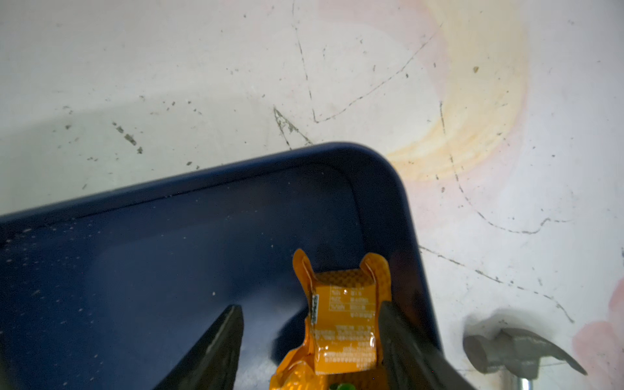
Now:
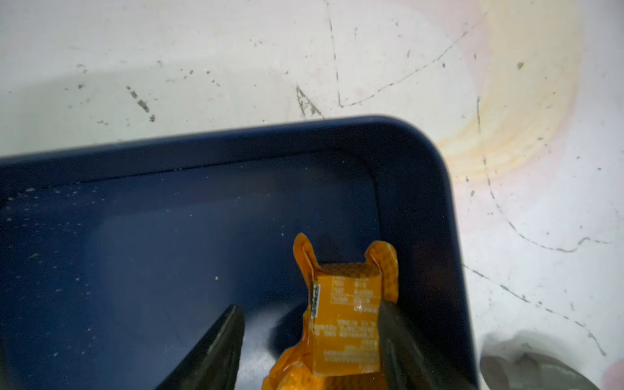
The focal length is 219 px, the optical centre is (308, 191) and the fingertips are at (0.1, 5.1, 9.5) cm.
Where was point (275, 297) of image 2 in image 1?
[273, 306]
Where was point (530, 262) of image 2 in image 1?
[499, 246]
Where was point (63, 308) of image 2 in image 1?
[69, 338]
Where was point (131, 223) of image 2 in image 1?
[128, 251]
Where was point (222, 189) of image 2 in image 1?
[212, 210]
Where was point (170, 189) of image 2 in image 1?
[162, 216]
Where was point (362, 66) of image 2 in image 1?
[333, 83]
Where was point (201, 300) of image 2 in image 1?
[201, 316]
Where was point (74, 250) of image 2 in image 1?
[75, 283]
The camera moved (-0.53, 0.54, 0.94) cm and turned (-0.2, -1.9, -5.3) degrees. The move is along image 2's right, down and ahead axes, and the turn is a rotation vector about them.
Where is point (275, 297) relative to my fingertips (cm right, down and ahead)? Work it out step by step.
Match in image 1: (273, 306)
Lens distortion: small
With the camera's turn undone = (273, 306) rotated by (0.2, 1.9, 5.3) degrees = (270, 301)
Shift in x = 270 - 275 = -5 px, too small to triangulate
Estimated depth: about 11.2 cm
Right of the camera: about -1.7 cm
Down from the camera: about 5.1 cm
From the fingertips = (right, down, depth) - fingertips = (-1.7, 5.1, 11.2) - (0.1, 5.1, 9.5) = (-1.8, 0.0, 1.7) cm
Between the fingers? maybe
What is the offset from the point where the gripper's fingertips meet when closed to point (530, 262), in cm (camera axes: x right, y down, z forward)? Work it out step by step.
Match in image 1: (499, 246)
Lens distortion: small
With the camera's turn undone = (499, 246) rotated by (0.2, 1.9, 5.3) degrees = (506, 265)
Shift in x = 506 - 530 = -24 px
Pixels from centre = 506 - 308 = 198 px
Depth = (focal length * move right - pixels from centre * move ahead) / shift = (219 * (-0.53) - 198 * 0.94) / (-24) = (-116.07 - 186.12) / (-24) = -302.19 / (-24) = 12.6 cm
Right of the camera: about 12.8 cm
Down from the camera: about 3.8 cm
From the fingertips = (right, down, depth) - fingertips = (12.8, 3.8, 12.6) - (0.1, 5.1, 9.5) = (12.7, -1.3, 3.1) cm
Between the fingers? no
